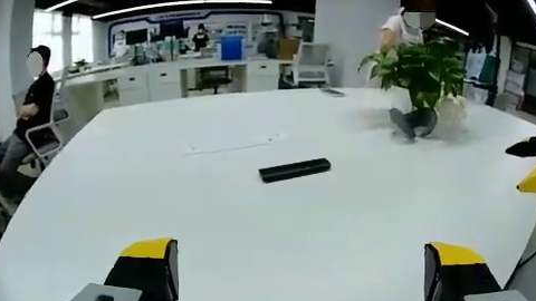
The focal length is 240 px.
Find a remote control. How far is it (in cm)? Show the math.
Position in the image: (295, 170)
Edges: (260, 176), (331, 164)
Apparent size = √((331 − 260)² + (176 − 164)²) = 72 px
Real size ≈ 15.1 cm
Depth = focal length × real size ÷ apparent size = 240 × 15.1 ÷ 72 = 50.3 cm
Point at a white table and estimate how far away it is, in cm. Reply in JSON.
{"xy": [270, 230], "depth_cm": 32.3}
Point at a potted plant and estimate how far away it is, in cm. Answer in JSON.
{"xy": [423, 79], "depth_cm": 68.3}
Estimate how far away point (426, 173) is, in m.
0.479
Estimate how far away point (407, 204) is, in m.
0.382
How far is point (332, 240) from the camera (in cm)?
30.7
